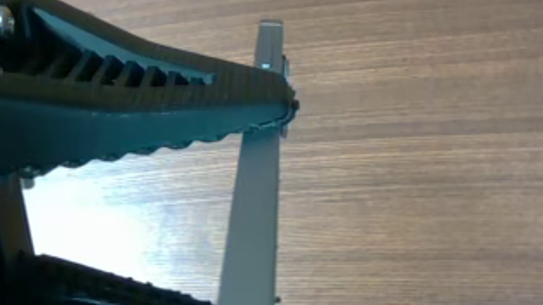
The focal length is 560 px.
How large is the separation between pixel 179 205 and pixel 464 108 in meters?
0.252

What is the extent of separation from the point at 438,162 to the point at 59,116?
400 mm

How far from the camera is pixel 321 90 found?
19.62 inches

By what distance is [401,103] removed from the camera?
480 mm

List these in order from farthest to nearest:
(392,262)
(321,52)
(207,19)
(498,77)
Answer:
1. (207,19)
2. (321,52)
3. (498,77)
4. (392,262)

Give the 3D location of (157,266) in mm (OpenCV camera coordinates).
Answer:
(-96, 95, 470)

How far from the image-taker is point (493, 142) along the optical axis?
45.4cm

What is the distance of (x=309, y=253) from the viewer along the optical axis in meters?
0.450

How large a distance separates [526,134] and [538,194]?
0.050 m

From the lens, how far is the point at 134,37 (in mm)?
124

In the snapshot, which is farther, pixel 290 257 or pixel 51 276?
pixel 290 257

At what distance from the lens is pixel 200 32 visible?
546mm

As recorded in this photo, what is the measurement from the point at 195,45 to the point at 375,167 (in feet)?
0.689

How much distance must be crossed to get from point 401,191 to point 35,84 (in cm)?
38.9

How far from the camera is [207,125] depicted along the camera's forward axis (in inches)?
4.28

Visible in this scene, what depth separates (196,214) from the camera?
0.480 metres

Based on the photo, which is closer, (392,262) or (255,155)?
(255,155)

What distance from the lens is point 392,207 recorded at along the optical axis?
0.451 meters

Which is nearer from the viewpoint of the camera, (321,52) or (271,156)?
(271,156)

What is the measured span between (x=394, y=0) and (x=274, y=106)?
17.21 inches

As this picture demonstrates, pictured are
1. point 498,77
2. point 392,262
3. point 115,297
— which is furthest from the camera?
point 498,77

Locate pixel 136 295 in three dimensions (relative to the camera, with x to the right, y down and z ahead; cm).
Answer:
(-4.0, 4.2, 16.5)

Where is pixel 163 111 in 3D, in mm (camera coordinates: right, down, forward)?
(-20, -8, 104)
